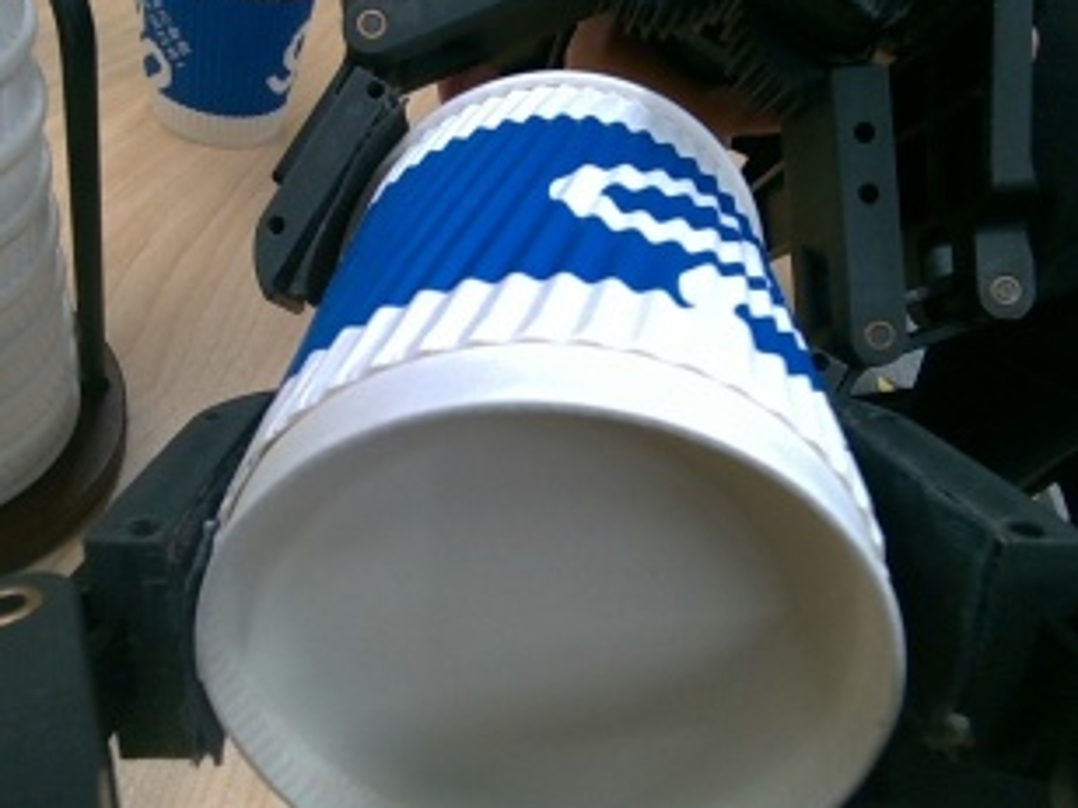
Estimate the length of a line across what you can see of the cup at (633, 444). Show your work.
Actual span ≈ 5.0 cm
Opposite edges: (253, 444), (845, 444)
Span in pixels = 845 - 253 = 592 px
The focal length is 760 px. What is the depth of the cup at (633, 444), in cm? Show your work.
Distance = focal length · actual span / span in pixels = 760 · 5.0 / 592 = 6.4 cm
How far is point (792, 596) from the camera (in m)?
0.064
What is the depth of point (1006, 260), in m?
0.118
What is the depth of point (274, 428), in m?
0.066
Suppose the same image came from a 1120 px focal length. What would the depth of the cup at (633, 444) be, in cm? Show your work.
Distance = focal length · actual span / span in pixels = 1120 · 5.0 / 592 = 9.5 cm
